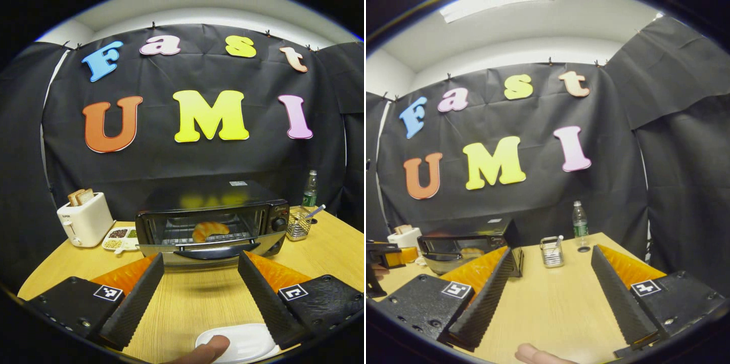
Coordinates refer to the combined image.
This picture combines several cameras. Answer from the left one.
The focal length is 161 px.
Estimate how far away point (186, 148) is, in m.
0.641
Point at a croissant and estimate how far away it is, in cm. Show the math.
Position in the image: (210, 231)
Edge pixels: (192, 236), (224, 224)
Span in the image = sqrt((224 - 192)^2 + (236 - 224)^2) = 34 px
Real span ≈ 8.0 cm
Distance from the camera = focal length * real span / span in the image = 161 * 8.0 / 34 = 37.9 cm
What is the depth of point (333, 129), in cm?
65.1
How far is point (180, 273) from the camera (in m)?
0.325
